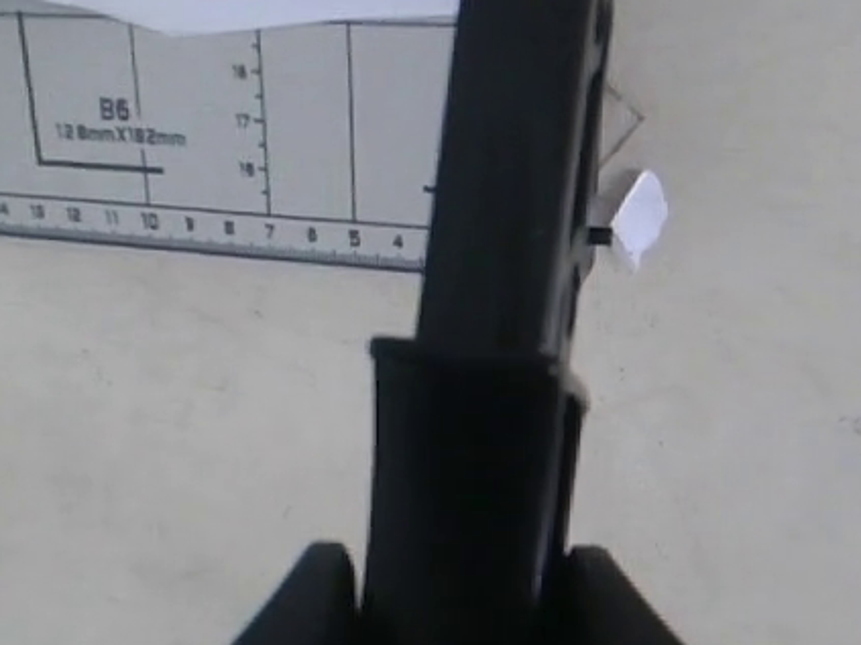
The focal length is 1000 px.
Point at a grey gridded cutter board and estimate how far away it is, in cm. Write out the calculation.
Position in the image: (5, 114)
Edge pixels: (125, 244), (139, 28)
Apparent size = √((139 - 125)² + (244 - 28)²) = 216 px
True size ≈ 4.9 cm
Depth = focal length × true size / apparent size = 1000 × 4.9 / 216 = 22.7 cm
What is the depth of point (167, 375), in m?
0.29
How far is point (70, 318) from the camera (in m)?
0.30
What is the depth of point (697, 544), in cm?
25.9
